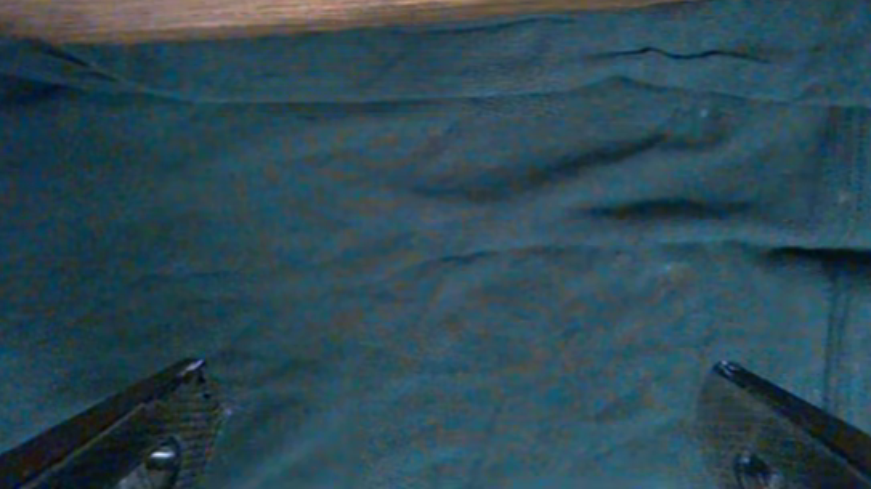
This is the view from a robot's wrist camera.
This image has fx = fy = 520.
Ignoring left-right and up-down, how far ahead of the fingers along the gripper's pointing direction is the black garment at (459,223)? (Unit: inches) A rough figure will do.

4 in.

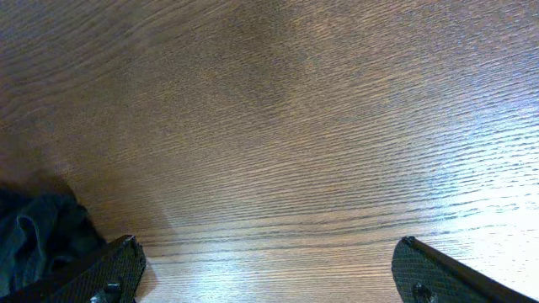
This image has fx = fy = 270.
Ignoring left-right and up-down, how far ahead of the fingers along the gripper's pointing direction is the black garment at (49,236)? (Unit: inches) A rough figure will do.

4 in.

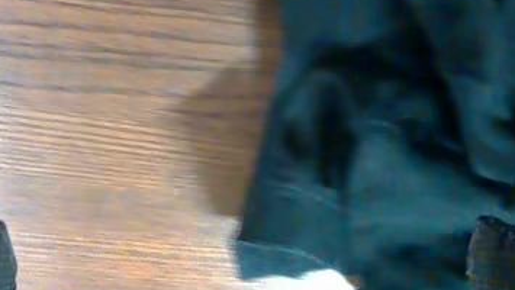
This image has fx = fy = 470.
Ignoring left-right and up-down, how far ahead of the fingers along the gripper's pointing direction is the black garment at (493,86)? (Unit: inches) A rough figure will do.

2 in.

